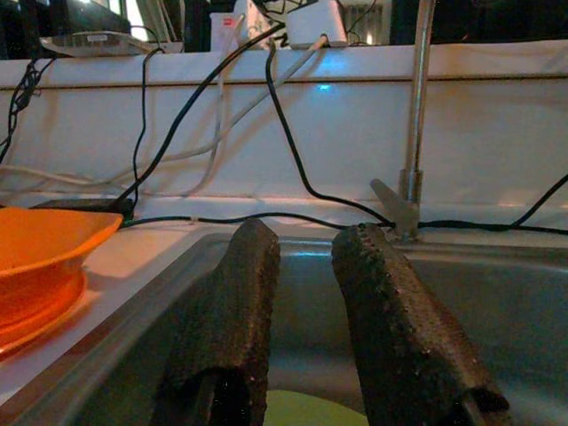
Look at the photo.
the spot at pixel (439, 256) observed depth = 41.0 cm
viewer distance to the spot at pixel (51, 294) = 26.1 cm
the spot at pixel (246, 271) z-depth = 7.4 cm
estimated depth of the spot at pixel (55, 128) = 53.3 cm
